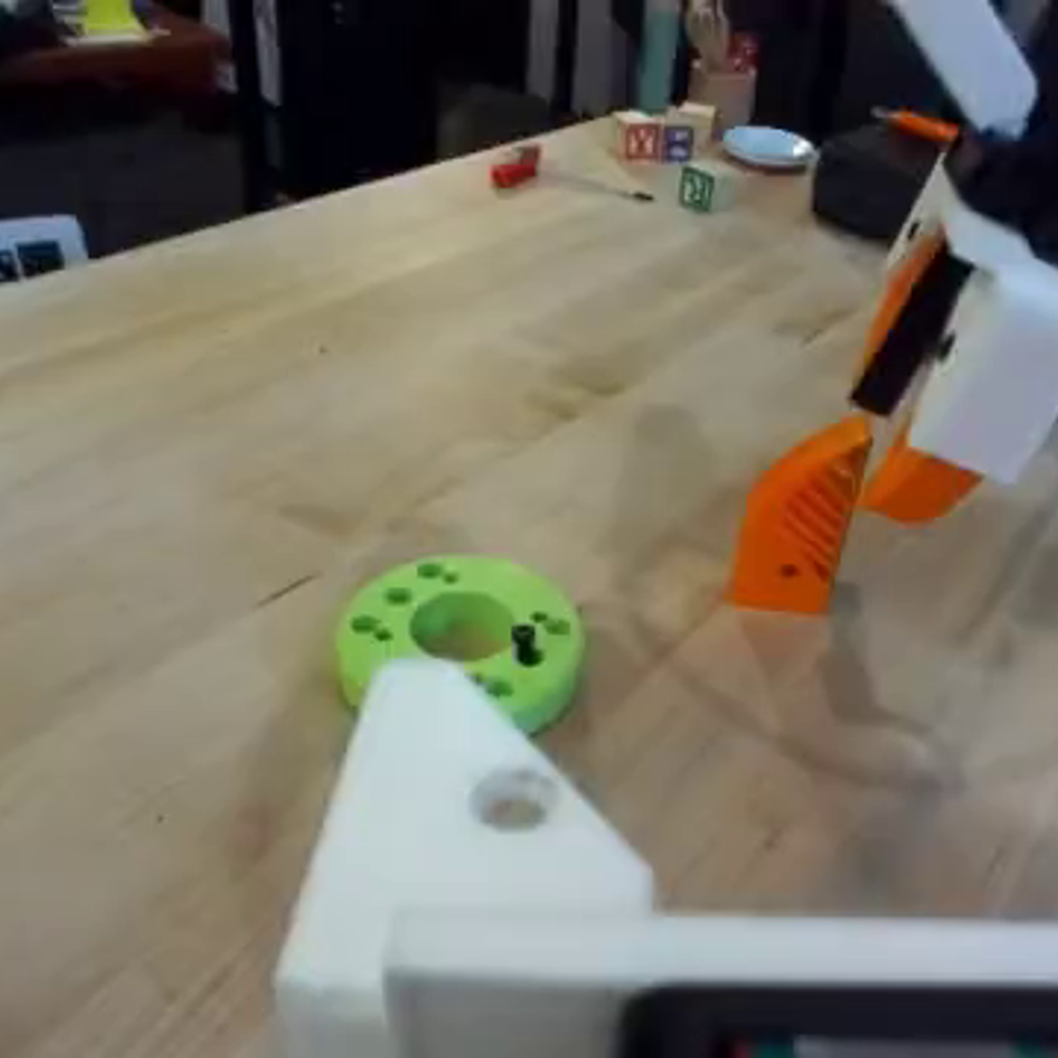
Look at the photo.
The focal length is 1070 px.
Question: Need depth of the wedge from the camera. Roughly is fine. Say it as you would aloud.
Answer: Forty-two centimetres

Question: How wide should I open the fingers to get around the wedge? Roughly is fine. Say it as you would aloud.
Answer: Four centimetres

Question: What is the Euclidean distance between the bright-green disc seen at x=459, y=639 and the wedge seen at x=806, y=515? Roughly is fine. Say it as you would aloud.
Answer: Fourteen centimetres

